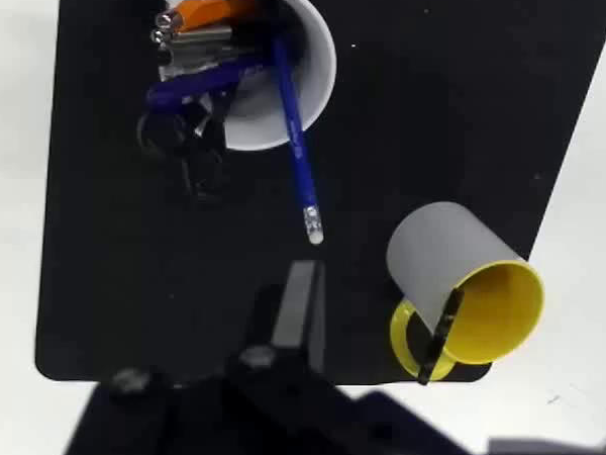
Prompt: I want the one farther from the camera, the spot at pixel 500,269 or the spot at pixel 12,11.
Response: In terms of distance to the camera, between the spot at pixel 500,269 and the spot at pixel 12,11 the larger belongs to the spot at pixel 500,269.

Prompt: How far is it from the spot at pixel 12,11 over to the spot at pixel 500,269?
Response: The estimated distance from the spot at pixel 500,269 to the spot at pixel 12,11 is 14.3 inches.

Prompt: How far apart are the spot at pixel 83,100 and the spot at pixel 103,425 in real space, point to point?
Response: The vector from the spot at pixel 83,100 to the spot at pixel 103,425 has a length of 14.6 inches.

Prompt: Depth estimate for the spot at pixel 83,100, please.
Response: From the lens, the spot at pixel 83,100 is about 17.4 inches away.

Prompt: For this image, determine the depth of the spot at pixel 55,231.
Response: The z-distance from the camera to the spot at pixel 55,231 is 18.7 inches.

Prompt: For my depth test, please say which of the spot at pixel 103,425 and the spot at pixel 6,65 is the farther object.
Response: Between the spot at pixel 103,425 and the spot at pixel 6,65, the greater distance from the camera belongs to the spot at pixel 6,65.

